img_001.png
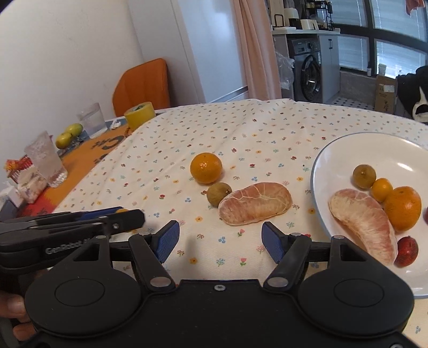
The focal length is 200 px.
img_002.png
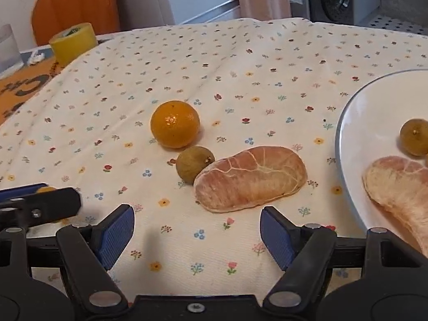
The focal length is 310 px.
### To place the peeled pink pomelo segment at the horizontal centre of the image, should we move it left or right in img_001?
Left

